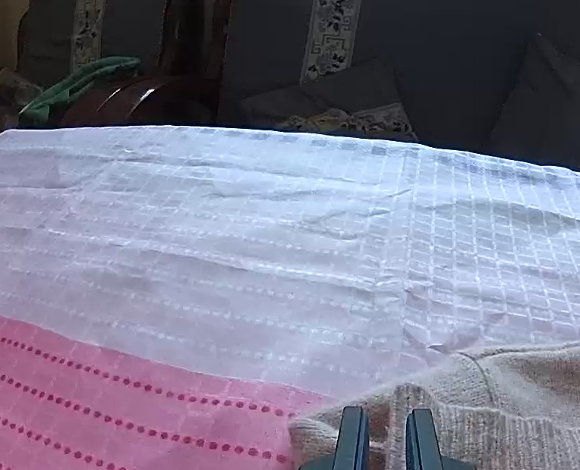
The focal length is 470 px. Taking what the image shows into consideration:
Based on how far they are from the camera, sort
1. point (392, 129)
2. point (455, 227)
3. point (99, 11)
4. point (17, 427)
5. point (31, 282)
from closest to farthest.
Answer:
1. point (17, 427)
2. point (31, 282)
3. point (455, 227)
4. point (392, 129)
5. point (99, 11)

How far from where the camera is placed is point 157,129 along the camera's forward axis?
1.385 ft

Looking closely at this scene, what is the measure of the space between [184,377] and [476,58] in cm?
104.3

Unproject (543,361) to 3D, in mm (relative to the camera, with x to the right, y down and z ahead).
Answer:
(112, 55, 179)

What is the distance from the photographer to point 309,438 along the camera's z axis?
15.0 centimetres

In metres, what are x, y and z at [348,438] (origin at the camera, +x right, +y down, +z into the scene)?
(0.012, 0.046, 0.098)

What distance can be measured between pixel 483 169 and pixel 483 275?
14.8cm

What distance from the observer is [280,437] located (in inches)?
6.57

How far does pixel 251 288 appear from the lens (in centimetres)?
24.0

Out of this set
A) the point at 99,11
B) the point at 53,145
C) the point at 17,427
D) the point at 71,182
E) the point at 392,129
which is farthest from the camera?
the point at 99,11

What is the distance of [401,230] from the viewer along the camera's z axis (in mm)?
282

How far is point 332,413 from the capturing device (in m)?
0.167

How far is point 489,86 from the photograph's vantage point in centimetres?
100.0

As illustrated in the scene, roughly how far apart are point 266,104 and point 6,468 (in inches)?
41.73

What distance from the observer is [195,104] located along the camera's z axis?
1091 millimetres

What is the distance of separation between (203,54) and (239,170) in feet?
3.417

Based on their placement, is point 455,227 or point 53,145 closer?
point 455,227

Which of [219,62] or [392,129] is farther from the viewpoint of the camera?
[219,62]

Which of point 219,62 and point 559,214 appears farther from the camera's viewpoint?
point 219,62

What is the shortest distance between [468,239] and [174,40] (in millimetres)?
1136

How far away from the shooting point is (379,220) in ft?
0.954

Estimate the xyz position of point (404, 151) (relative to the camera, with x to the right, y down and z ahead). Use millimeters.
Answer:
(93, -71, 379)

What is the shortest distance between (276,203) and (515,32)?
937 mm
